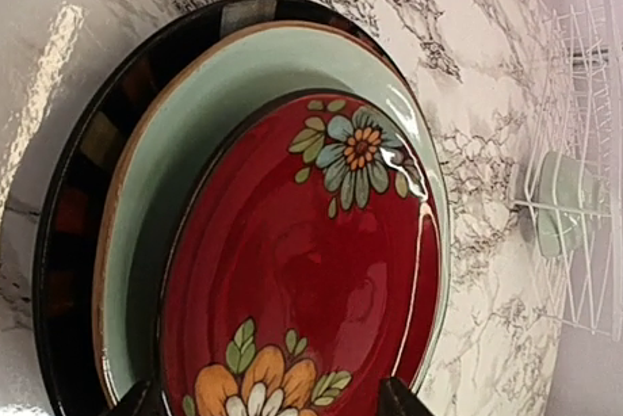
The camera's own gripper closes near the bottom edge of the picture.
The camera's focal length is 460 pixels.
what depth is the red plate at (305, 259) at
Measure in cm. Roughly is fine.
17 cm.
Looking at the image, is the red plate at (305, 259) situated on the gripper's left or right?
Right.
